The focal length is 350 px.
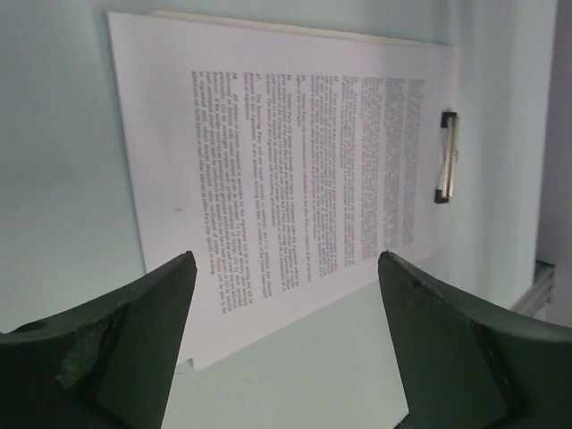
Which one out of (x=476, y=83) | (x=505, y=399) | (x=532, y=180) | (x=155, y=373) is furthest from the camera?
(x=532, y=180)

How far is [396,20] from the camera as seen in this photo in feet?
0.902

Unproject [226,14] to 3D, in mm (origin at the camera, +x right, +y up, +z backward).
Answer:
(-36, 117, -200)

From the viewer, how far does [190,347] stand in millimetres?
226

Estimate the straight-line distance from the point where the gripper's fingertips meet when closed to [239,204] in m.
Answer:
0.088

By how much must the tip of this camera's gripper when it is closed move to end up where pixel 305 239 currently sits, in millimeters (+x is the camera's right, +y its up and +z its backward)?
(14, 1, -117)

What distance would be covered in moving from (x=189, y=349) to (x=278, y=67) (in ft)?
0.631

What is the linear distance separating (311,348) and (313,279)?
0.063 metres

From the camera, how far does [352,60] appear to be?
0.854 feet

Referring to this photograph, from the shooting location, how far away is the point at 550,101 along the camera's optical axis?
1.676 ft

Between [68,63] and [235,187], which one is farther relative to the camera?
[235,187]

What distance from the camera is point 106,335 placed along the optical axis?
0.250 feet

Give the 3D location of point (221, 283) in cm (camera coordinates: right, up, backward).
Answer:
(-4.5, -4.4, -23.1)

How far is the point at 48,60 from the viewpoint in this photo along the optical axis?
15.8cm

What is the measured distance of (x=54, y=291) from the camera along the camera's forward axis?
175 millimetres

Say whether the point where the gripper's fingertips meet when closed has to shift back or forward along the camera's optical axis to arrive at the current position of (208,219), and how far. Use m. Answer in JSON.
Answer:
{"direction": "forward", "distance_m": 0.068}

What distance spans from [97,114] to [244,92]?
84mm

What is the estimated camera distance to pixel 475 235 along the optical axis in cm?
42.3

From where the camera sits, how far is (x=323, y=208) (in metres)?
0.271

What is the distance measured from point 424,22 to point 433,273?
0.248 meters

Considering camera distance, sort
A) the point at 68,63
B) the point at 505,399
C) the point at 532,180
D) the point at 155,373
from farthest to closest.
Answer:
the point at 532,180 → the point at 68,63 → the point at 155,373 → the point at 505,399

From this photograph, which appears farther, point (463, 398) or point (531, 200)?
point (531, 200)

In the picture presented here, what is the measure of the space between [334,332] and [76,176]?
0.769ft

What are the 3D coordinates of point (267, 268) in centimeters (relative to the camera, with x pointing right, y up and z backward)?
(-1.5, -3.7, -25.1)

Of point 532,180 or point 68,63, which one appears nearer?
point 68,63

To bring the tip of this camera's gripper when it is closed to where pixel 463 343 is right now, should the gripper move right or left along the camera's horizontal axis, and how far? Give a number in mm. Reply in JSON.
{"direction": "right", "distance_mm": 40}

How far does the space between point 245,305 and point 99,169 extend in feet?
0.421
